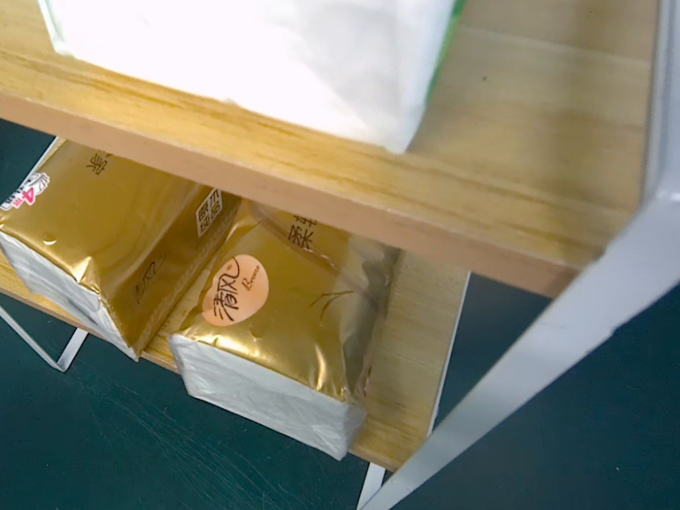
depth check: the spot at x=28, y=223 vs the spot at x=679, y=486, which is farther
The spot at x=679, y=486
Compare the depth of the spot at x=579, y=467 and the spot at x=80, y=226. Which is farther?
The spot at x=579, y=467
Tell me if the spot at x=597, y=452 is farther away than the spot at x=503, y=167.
Yes
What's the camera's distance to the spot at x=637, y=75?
Approx. 14.1 cm
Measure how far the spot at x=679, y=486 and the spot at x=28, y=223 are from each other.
Approx. 49.1 cm
